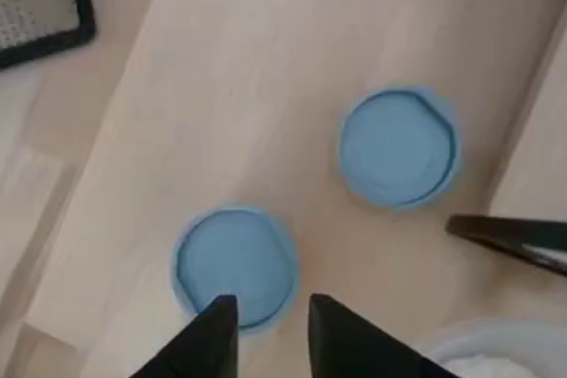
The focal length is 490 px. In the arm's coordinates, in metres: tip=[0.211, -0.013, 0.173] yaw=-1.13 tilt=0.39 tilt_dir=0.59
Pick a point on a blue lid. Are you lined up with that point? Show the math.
Blue lid: pixel (236, 262)
Going straight down, the gripper lands at: (263, 275)
Gap right in the picture: about -0.014 m
Gap up in the picture: about 0.006 m
Picture right, in the arm's axes = (cos(yaw), sin(yaw)) = (cos(-1.13), sin(-1.13)) = (0.427, -0.904)
Picture up, in the arm's axes = (-sin(yaw), cos(yaw)) = (0.904, 0.427)
Move = gap right * picture right + gap up * picture up = -0.014 * (0.427, -0.904) + 0.006 * (0.904, 0.427) = (-0.001, 0.015) m
Goal = tip + move = (0.211, -0.013) + (-0.001, 0.015) = (0.210, 0.002) m
Distance to move = sqrt((-0.001)^2 + 0.015^2) = 0.015 m
Lined up (within 0.02 m)? 0.015 < 0.02, so yes
